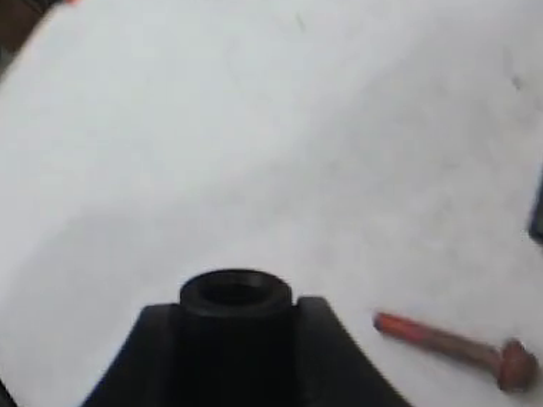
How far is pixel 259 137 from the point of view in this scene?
355mm

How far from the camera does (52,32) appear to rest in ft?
1.55

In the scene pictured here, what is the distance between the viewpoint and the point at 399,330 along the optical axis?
0.28 metres

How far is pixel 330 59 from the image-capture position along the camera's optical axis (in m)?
0.35

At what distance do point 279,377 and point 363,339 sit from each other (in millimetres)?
200

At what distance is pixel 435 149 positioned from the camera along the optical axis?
307 mm

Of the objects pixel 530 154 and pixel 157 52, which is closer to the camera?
pixel 530 154

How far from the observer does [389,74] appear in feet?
1.08

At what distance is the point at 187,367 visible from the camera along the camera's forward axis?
10.1 cm

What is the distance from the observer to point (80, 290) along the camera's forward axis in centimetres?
38.2

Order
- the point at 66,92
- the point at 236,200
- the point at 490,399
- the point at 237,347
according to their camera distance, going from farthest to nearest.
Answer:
1. the point at 66,92
2. the point at 236,200
3. the point at 490,399
4. the point at 237,347

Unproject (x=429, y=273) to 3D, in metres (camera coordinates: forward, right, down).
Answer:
(0.291, 0.064, 0.028)

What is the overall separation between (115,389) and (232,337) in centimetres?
1.8

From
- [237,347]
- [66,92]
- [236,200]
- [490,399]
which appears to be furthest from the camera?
[66,92]

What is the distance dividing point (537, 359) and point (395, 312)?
5.6 centimetres

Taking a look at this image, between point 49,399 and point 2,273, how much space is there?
0.297ft

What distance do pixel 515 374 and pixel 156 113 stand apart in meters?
0.23

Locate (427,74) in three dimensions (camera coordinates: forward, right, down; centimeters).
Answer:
(32.0, 7.2, -5.9)

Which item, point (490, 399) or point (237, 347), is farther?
point (490, 399)

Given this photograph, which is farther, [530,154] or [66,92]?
[66,92]

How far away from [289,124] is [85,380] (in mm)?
166

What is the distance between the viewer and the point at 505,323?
272 millimetres

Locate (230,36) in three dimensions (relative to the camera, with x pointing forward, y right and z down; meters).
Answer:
(0.388, -0.023, -0.095)
